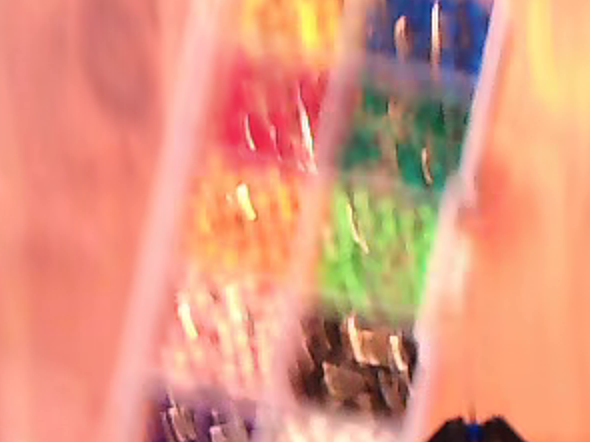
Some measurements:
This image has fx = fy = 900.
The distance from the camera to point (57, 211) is 23.3 cm.
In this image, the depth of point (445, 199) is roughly 19.3 cm.
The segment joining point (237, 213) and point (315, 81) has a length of 3.5 cm.
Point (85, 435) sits 22.8 cm from the camera.
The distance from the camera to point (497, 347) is 19.9 cm.
